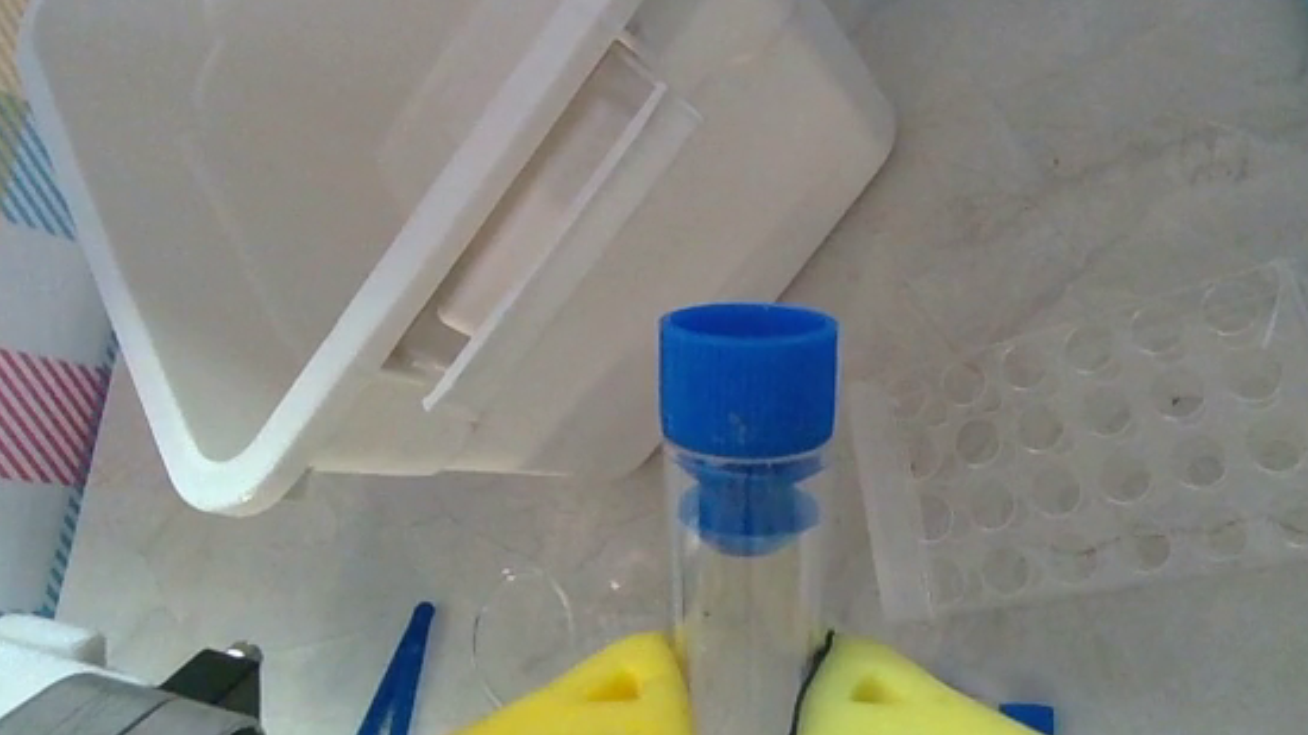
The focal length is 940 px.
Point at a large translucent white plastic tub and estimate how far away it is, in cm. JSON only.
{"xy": [336, 79], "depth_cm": 49.2}
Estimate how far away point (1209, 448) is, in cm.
25.3
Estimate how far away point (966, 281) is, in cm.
32.7
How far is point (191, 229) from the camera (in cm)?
34.9
